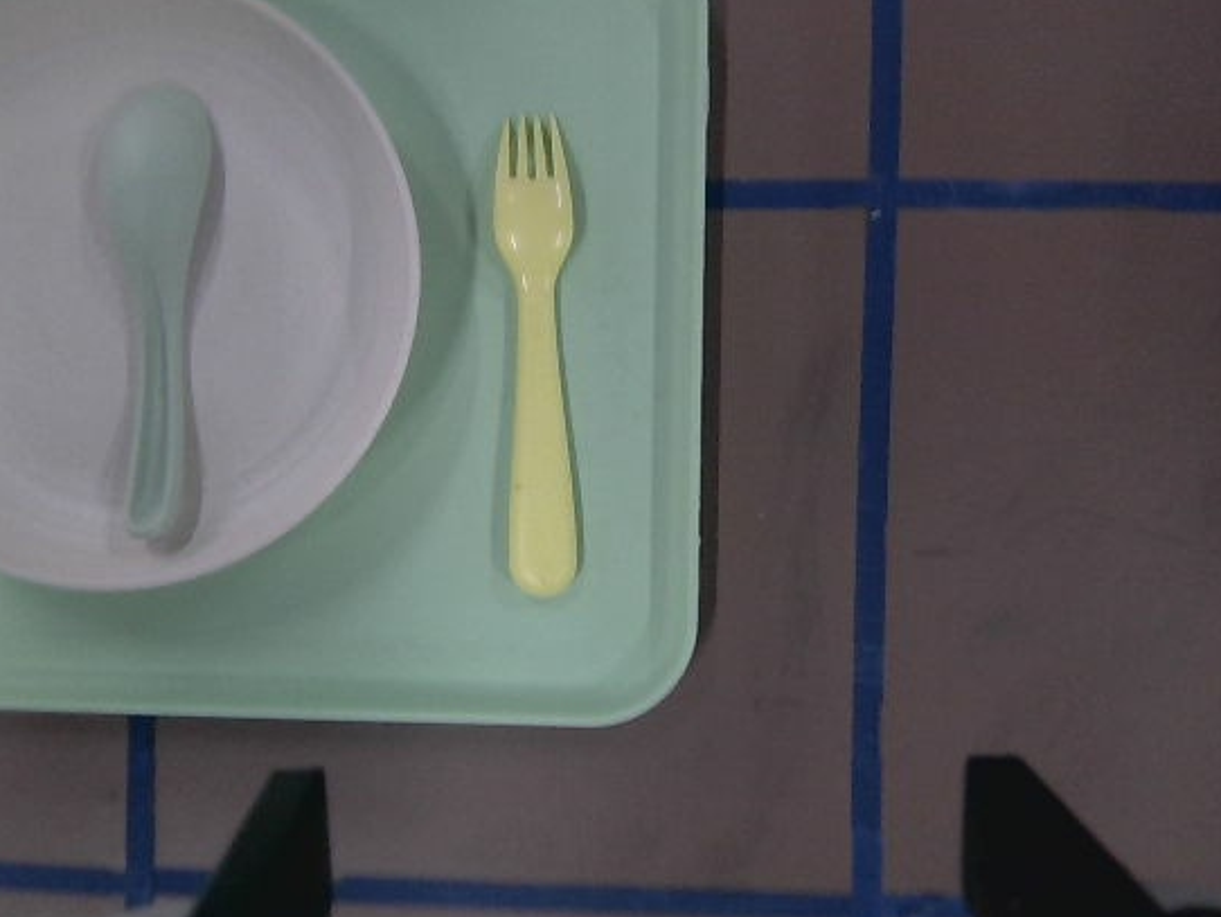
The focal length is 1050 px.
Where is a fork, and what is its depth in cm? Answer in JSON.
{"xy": [535, 224], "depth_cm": 33.9}
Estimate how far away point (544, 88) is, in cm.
34.2
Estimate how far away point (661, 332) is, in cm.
33.9
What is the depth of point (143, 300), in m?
0.34
